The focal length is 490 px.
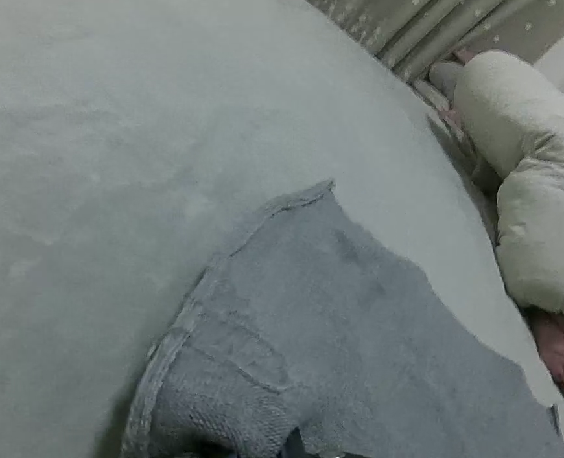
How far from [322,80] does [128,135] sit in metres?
0.460

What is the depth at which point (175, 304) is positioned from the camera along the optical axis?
7.95 inches

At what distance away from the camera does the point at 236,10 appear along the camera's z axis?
0.668 meters

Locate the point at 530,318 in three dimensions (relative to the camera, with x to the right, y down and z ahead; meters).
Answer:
(0.371, 0.118, 0.647)

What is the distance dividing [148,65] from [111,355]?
26.0 centimetres

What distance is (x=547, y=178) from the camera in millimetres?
705

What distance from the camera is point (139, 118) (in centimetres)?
29.0

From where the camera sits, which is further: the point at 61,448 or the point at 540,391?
the point at 540,391

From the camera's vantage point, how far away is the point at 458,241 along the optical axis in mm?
611

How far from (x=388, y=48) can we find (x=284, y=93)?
1.925 metres

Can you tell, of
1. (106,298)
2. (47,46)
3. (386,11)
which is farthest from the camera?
(386,11)

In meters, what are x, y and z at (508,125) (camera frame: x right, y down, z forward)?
(0.435, -0.217, 0.859)

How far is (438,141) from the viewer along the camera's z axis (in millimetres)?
1066

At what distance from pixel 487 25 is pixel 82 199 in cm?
239.0

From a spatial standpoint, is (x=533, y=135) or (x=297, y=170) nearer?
(x=297, y=170)

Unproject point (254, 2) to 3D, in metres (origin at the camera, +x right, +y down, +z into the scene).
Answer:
(-0.043, -0.405, 0.792)

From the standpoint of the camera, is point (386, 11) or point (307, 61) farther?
point (386, 11)

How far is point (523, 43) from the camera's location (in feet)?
7.027

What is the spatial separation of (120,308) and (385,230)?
0.305m

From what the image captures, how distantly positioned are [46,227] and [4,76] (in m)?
0.117

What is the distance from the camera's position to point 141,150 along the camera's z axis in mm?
267

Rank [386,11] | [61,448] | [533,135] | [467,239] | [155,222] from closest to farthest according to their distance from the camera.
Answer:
[61,448] < [155,222] < [467,239] < [533,135] < [386,11]

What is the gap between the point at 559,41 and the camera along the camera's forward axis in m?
2.105
